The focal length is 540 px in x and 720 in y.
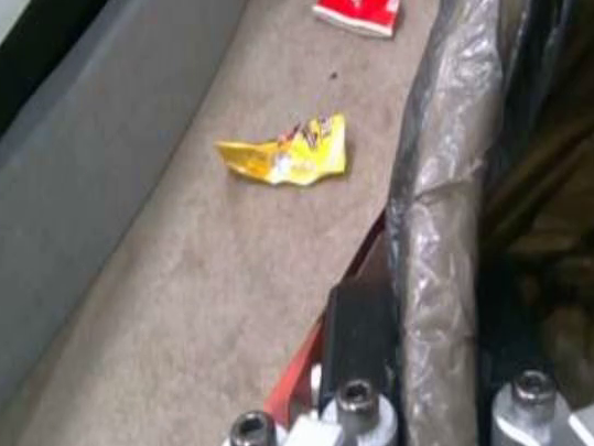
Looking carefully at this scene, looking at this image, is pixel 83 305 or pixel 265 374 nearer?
pixel 265 374

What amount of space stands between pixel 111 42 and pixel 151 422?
399mm

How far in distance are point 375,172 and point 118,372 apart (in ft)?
1.379

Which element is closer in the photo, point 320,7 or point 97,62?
point 97,62

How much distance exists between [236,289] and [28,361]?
0.934 feet

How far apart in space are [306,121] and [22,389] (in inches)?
20.03

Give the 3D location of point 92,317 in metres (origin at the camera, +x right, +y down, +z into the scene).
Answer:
(-0.290, 0.103, 0.824)

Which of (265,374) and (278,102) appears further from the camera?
(278,102)

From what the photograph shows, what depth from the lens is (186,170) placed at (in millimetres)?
942

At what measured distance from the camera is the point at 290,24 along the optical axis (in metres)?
1.088

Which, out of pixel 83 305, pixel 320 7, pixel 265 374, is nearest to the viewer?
pixel 265 374

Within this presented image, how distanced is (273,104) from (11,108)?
0.407 meters

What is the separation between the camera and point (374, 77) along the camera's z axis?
935 millimetres

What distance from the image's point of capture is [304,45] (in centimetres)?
103.8

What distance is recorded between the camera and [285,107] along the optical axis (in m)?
0.959

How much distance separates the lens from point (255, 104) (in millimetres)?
989

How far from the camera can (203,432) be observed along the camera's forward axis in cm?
70.3

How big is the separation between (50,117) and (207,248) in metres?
0.243

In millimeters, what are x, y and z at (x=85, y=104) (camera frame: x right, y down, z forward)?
(-282, -120, 788)

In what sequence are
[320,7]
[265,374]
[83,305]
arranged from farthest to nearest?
[320,7] > [83,305] > [265,374]

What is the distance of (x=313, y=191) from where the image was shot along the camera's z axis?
848 millimetres

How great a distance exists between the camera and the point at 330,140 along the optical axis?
0.858 m

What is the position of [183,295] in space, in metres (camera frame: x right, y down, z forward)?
(-0.159, 0.080, 0.811)
